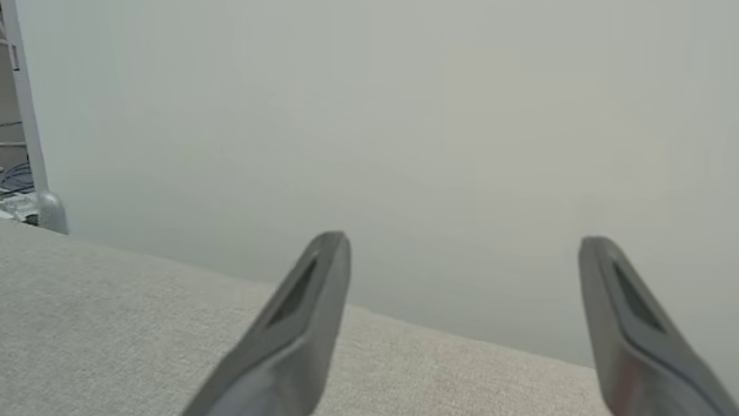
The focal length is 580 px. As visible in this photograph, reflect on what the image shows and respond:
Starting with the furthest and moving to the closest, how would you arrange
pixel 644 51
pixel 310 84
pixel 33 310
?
pixel 310 84
pixel 644 51
pixel 33 310

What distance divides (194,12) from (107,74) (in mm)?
170

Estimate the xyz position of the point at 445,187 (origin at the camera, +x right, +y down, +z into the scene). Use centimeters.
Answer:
(8.9, -2.3, 65.6)

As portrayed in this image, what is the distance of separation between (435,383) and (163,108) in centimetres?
52.9

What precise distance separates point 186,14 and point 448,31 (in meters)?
0.317

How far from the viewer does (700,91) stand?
509mm

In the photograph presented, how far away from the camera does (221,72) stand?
0.710 metres

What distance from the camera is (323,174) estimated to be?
2.341 feet

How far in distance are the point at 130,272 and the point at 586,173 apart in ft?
1.476

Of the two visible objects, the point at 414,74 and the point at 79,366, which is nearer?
the point at 79,366

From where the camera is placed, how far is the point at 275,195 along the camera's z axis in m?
0.755

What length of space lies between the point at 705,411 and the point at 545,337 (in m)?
0.657

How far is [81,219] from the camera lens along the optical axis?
3.014 feet

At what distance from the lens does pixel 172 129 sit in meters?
0.777

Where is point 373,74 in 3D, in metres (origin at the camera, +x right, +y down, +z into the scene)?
(0.005, -0.146, 0.634)

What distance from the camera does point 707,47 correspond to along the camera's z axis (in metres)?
0.492

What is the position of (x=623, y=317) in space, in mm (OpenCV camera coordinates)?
(37, 16, 81)

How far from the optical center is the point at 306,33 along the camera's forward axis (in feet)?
2.120

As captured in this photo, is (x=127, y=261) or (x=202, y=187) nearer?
(x=127, y=261)

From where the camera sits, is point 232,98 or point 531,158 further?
point 232,98

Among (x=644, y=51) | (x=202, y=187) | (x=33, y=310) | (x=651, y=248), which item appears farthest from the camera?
(x=202, y=187)

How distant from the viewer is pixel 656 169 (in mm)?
554

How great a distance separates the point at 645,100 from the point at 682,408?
1.756ft
